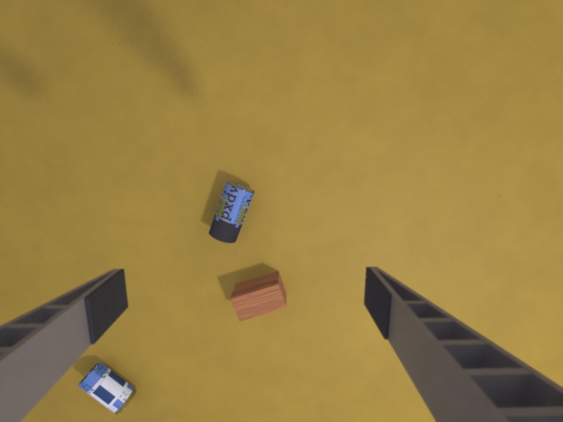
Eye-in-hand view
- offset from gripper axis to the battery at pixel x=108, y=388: Left by 6.2 inches; down by 7.3 inches.
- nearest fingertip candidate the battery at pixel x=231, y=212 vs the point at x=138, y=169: The battery at pixel x=231, y=212.
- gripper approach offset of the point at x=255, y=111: 6.8 inches.
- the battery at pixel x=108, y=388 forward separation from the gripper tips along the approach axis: 6.3 inches.
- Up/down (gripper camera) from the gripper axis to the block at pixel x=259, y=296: Down.
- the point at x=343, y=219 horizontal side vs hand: Right.
